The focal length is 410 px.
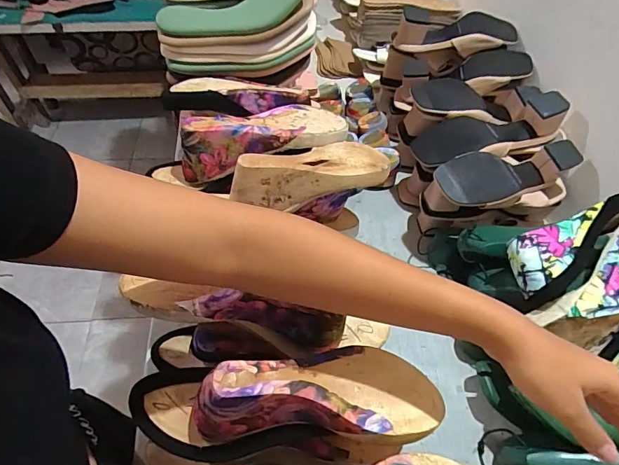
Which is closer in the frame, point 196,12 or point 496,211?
point 196,12

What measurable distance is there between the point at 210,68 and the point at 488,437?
655 mm

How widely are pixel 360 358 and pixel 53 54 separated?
96.20 inches

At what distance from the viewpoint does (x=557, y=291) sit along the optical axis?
0.48m

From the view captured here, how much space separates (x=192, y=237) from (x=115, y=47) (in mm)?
2277

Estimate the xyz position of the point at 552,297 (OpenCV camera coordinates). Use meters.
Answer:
(0.279, 0.074, 0.482)

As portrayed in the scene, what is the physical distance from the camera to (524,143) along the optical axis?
2.292 feet

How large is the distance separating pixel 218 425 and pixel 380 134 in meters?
0.62

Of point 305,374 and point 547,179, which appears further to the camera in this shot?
point 547,179

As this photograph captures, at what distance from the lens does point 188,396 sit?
16.51 inches

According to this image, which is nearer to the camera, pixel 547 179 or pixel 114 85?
pixel 547 179

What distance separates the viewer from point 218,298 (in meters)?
0.38

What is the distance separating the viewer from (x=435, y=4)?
108.1 cm

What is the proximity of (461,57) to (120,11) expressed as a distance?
4.591 ft

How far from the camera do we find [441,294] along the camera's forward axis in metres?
0.31

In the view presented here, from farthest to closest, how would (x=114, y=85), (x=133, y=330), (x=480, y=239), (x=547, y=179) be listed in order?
(x=114, y=85), (x=133, y=330), (x=547, y=179), (x=480, y=239)

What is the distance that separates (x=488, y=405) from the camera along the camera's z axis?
1.847 feet

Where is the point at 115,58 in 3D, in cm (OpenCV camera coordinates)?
(-104.4, -93.8, 214.5)

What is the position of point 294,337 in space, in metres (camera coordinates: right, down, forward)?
(-0.017, 0.112, 0.438)

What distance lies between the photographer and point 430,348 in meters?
0.62

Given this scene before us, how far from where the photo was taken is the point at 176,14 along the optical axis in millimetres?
604

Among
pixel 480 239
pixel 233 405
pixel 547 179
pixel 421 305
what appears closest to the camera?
pixel 421 305

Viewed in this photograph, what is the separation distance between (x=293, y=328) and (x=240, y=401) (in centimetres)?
10.2
